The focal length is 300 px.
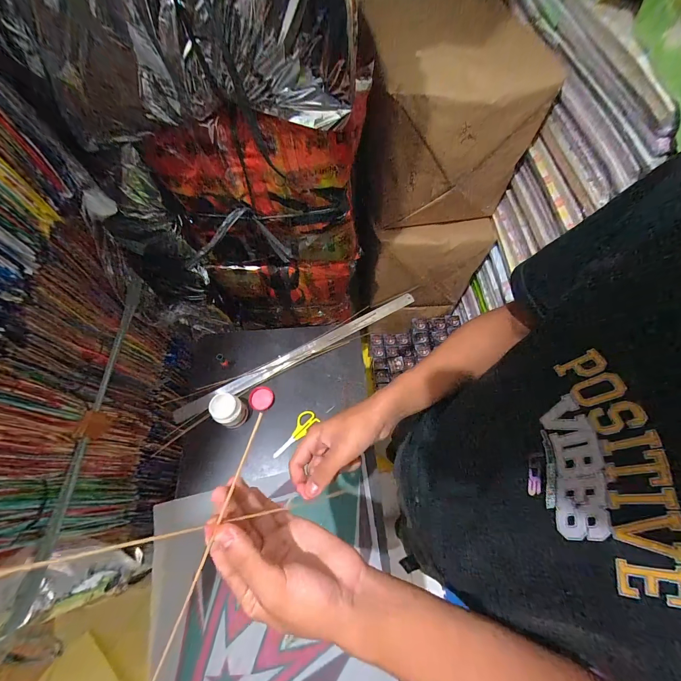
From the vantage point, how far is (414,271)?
1.037 m

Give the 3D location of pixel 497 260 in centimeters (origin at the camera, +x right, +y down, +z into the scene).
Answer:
(50.8, -25.7, 97.0)

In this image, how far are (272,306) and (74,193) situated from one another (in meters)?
0.529

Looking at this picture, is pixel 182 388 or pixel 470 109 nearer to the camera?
pixel 470 109

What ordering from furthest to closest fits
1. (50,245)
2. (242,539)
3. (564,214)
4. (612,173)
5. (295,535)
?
(564,214)
(612,173)
(50,245)
(295,535)
(242,539)

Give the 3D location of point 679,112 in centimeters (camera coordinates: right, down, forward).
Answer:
(53.2, -35.8, 47.1)

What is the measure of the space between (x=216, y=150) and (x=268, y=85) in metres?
0.147

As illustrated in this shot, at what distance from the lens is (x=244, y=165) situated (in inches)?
20.91

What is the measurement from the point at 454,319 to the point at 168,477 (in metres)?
1.137

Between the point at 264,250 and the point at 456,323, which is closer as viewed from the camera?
the point at 264,250

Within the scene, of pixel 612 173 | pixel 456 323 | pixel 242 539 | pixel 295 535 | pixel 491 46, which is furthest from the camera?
pixel 456 323

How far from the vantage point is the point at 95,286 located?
553 mm

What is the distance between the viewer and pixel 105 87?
1.321ft

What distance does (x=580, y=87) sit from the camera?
0.627 metres

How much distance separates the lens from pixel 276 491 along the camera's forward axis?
23.15 inches

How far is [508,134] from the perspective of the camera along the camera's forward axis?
699mm

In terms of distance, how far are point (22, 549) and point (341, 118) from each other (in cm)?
75.6

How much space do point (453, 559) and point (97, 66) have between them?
0.732 metres

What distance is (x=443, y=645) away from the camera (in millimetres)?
236

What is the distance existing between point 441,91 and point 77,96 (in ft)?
2.613

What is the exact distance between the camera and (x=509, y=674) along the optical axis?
0.236 meters

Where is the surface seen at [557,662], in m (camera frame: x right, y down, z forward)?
(0.176, 0.261, 0.243)
